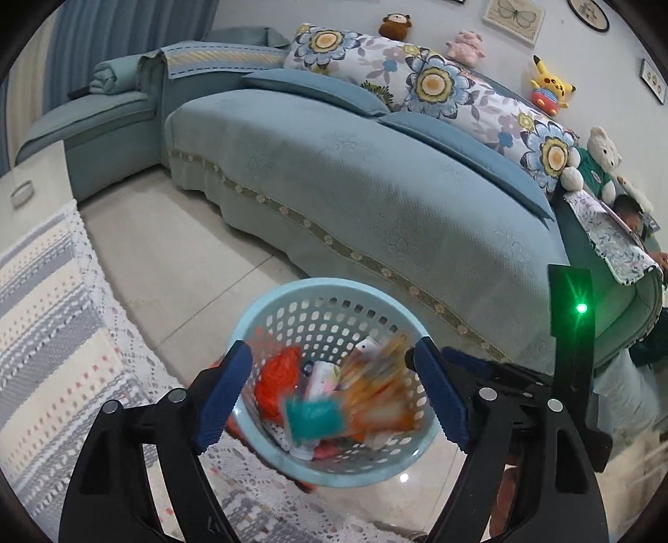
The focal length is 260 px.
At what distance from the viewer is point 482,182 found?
630mm

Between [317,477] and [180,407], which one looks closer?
[180,407]

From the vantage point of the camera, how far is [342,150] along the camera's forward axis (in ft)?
1.792

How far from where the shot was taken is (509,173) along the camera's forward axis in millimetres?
655

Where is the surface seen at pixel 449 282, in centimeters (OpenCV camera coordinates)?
(26.3, 1.4, 54.8)

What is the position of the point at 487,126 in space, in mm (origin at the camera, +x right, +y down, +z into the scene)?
(572, -564, 719)

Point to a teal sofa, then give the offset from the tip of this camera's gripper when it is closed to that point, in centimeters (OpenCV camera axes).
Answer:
[355,176], offset (4.5, -25.3, 39.8)

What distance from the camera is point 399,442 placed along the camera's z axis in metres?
0.271

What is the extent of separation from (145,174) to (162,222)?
18.90 inches

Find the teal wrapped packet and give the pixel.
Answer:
[315,417]

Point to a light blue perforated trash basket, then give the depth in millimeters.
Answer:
(267,306), 309 millimeters

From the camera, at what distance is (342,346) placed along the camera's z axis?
0.446 metres

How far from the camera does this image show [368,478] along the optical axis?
0.194 meters

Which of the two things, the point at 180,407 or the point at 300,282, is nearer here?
the point at 180,407

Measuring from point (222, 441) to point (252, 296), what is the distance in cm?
59.6

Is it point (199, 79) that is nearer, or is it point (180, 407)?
point (180, 407)

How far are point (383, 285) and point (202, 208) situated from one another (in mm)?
757

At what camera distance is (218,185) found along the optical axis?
77.8 cm

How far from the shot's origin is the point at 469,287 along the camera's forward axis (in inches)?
20.60

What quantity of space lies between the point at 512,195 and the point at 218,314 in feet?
3.124
